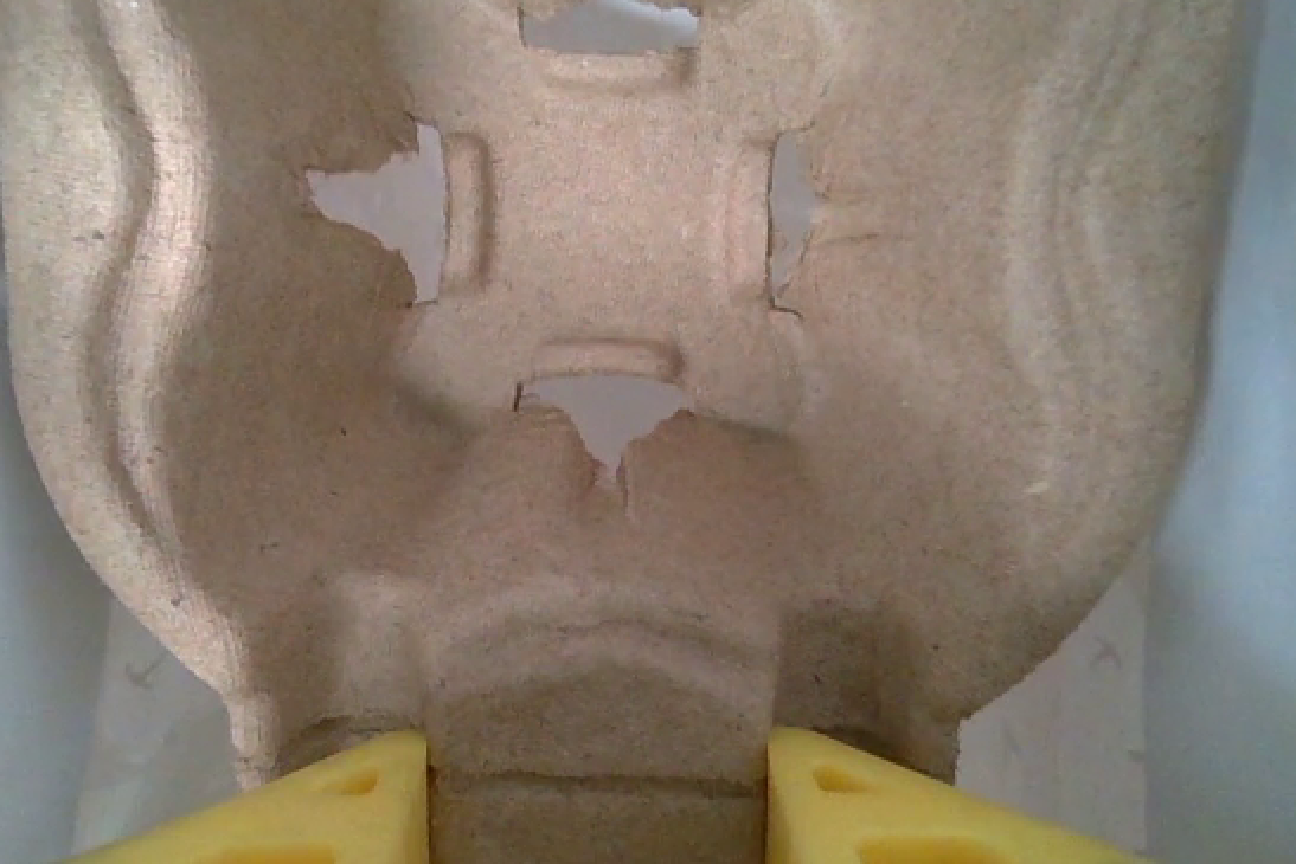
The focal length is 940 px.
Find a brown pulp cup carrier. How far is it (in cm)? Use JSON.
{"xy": [593, 278], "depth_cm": 10.0}
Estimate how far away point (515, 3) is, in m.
0.090
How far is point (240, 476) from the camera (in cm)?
8.7
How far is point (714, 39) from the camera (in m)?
0.091
